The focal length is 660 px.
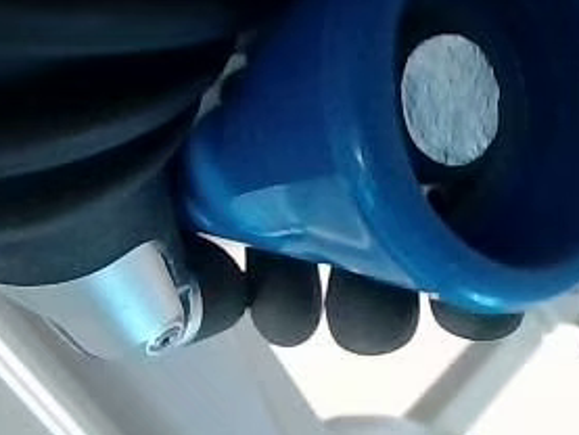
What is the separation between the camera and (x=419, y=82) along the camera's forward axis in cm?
6.9

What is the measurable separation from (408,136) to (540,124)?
1.4 cm

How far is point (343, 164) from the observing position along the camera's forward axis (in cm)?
5.1

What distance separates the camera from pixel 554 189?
0.065 m

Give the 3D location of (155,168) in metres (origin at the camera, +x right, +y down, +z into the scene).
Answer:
(-0.013, -0.005, 0.071)

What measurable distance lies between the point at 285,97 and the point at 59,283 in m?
0.042

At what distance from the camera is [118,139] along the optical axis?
0.063 metres

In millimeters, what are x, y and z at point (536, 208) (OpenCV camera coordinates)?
(26, -1, 66)

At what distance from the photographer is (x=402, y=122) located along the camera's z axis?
55 millimetres

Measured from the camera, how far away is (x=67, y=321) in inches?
3.76

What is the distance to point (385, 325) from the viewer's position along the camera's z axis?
113mm

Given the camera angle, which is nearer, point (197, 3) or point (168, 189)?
point (197, 3)

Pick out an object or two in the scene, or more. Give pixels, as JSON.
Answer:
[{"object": "blue handle", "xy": [467, 118]}]

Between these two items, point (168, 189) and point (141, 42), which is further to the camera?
point (168, 189)

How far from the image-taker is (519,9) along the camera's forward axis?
2.57 inches

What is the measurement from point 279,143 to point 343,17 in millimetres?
15
